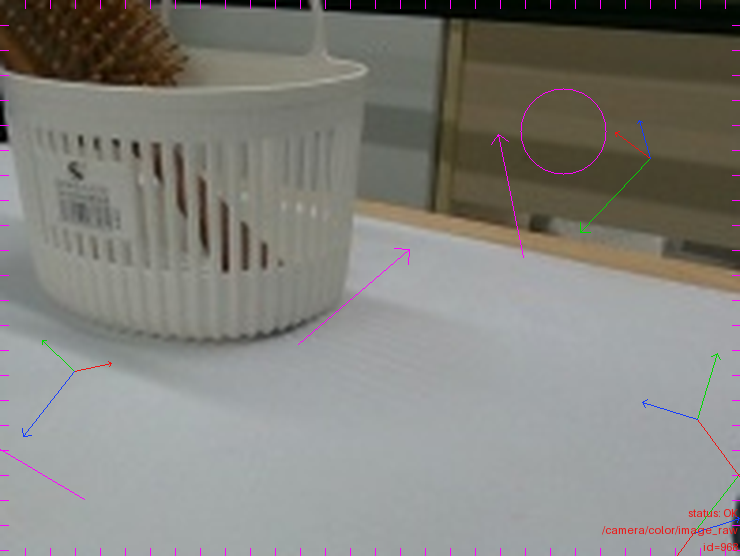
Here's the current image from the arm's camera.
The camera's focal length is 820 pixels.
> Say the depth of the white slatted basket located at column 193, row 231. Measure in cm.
30.7 cm
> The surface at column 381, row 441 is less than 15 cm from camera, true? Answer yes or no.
No
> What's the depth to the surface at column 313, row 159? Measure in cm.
31.9 cm
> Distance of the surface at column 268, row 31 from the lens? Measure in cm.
163.2 cm
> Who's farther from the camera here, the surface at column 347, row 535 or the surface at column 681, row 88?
The surface at column 681, row 88
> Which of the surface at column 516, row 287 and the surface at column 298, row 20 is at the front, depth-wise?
The surface at column 516, row 287
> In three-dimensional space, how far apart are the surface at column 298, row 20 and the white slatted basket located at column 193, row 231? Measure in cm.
137.7 cm
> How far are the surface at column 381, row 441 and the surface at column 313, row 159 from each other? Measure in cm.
11.3 cm
